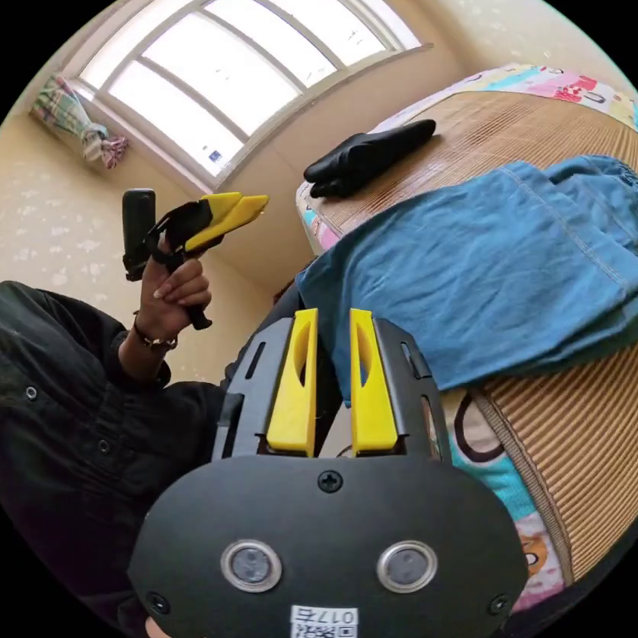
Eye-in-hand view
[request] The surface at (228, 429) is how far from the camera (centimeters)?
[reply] 6.3
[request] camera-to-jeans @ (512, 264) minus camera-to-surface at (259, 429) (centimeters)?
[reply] 7.0
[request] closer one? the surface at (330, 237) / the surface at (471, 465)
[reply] surface at (471, 465)
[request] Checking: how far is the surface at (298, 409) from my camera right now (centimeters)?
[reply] 6.8
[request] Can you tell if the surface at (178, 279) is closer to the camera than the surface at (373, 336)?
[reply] no
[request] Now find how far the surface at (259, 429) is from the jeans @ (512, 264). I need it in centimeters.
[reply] 21.5
